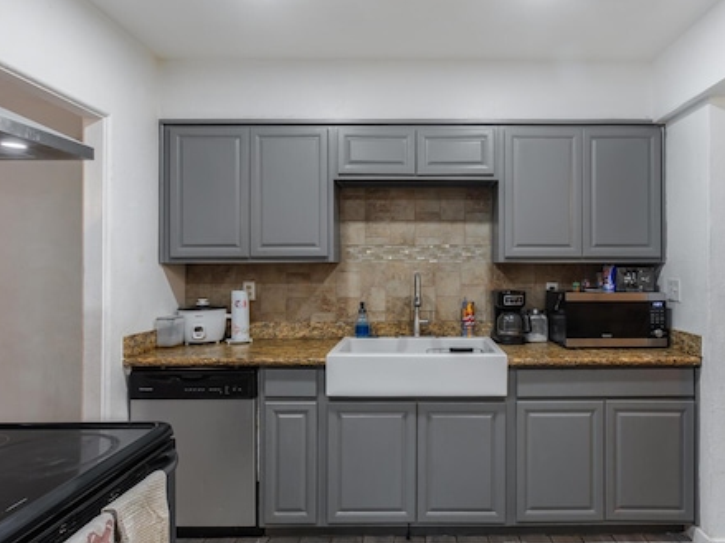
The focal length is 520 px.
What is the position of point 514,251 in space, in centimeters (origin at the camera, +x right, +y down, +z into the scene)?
(85, -11, 279)

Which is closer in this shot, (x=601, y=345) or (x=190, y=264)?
(x=601, y=345)

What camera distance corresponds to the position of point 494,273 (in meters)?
3.10

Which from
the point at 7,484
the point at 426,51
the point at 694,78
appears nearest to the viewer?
the point at 7,484

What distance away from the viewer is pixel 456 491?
8.16 ft

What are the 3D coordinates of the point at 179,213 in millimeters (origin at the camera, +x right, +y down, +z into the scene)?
(-991, -320, 2960)

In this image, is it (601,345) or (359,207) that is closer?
(601,345)

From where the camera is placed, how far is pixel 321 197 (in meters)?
2.89

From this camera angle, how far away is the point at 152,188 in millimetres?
2931

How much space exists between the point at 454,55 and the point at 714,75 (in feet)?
4.15

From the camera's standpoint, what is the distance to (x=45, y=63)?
84.7 inches

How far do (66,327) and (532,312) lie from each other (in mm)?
2495

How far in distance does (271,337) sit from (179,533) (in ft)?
3.63

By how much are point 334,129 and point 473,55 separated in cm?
86

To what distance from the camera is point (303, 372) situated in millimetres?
2572

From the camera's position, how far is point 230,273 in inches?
128

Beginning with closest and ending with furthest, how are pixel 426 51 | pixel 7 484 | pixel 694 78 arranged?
1. pixel 7 484
2. pixel 694 78
3. pixel 426 51

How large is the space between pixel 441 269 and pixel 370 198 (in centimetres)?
61

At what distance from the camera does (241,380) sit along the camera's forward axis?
8.45 ft

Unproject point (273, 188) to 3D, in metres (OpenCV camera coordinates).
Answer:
(-0.48, -0.46, 2.91)

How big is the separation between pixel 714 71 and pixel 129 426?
2706mm

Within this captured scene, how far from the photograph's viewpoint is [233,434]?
2583 mm

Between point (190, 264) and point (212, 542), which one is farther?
point (190, 264)
